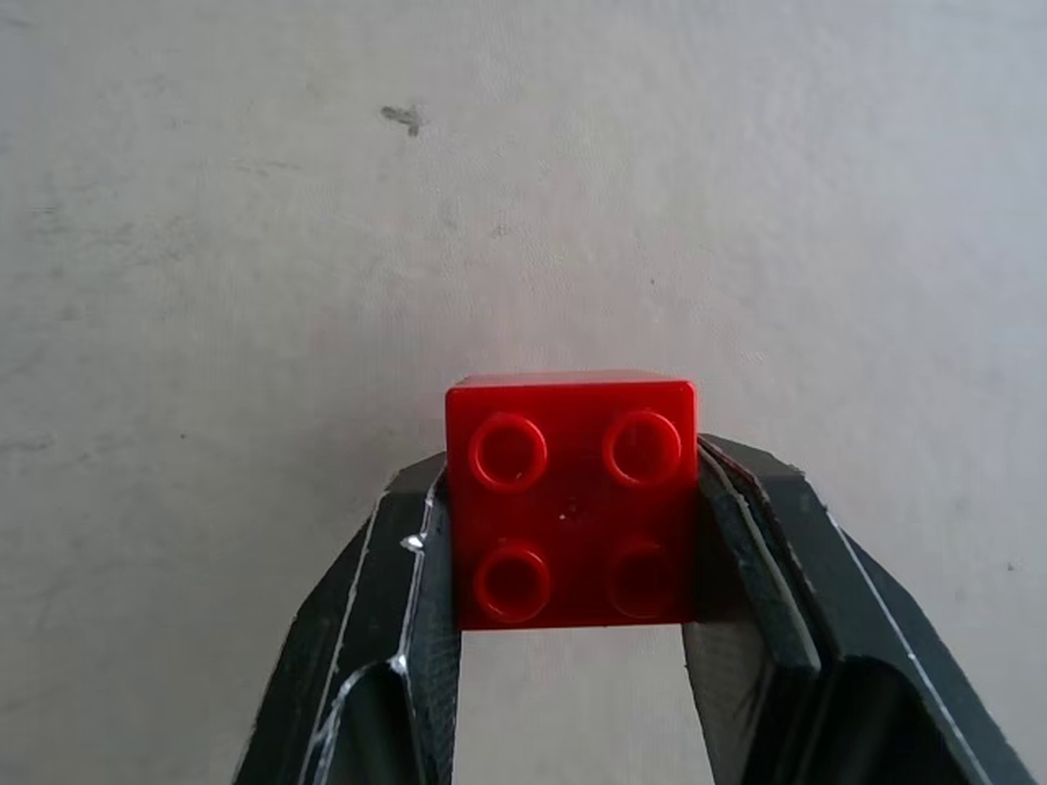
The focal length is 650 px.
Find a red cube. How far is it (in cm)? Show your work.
Position in the image: (573, 466)
Endpoints: (452, 503), (695, 496)
Apparent span = sqrt((695 - 452)^2 + (503 - 496)^2) = 243 px
Physical span: about 3.0 cm
Distance from the camera = focal length * physical span / apparent span = 650 * 3.0 / 243 = 8.0 cm
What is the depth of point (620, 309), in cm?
12.0
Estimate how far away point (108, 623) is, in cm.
10.6
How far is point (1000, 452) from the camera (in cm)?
12.7
